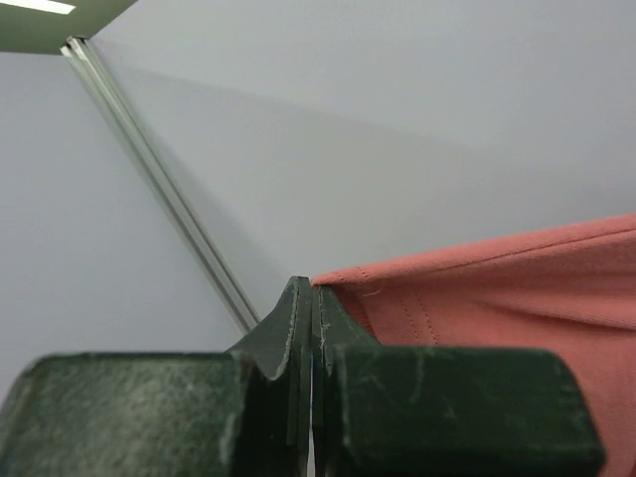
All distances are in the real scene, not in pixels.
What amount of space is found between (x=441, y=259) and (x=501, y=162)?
41.2cm

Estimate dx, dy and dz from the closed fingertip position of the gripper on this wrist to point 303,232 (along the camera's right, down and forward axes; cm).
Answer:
(-2.0, -3.1, 45.0)

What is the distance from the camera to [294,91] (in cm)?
52.0

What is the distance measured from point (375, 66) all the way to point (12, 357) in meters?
0.547

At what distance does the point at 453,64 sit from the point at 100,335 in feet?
1.832

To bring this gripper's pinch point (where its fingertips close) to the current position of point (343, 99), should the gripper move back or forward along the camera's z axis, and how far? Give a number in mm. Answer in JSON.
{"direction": "forward", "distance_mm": 360}

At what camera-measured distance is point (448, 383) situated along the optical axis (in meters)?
0.033

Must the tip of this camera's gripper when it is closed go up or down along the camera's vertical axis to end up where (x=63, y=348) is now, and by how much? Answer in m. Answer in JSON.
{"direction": "down", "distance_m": 0.113}

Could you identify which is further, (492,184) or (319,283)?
(492,184)

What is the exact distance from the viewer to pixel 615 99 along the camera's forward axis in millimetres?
440

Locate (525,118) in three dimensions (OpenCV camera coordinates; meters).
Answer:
(0.250, -0.148, 0.469)

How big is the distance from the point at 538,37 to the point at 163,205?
1.793 feet

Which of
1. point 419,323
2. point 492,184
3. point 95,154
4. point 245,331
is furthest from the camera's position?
point 245,331

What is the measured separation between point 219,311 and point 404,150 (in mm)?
389

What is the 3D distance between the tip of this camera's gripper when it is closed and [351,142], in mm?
410

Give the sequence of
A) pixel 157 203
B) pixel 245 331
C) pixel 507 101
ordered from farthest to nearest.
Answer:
pixel 245 331
pixel 157 203
pixel 507 101

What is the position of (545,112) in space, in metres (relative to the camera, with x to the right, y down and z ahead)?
(0.270, -0.153, 0.461)

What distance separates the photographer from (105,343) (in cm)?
50.7

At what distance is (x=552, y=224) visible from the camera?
509 millimetres

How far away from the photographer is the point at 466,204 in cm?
52.5

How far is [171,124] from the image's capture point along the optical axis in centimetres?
57.9

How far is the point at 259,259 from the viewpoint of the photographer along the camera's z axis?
637 mm

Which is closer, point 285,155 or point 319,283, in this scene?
point 319,283

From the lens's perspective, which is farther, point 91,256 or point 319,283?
point 91,256

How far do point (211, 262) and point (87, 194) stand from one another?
203mm

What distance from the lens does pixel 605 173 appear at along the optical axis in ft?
1.546

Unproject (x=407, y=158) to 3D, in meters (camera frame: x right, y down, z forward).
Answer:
(0.118, -0.109, 0.519)
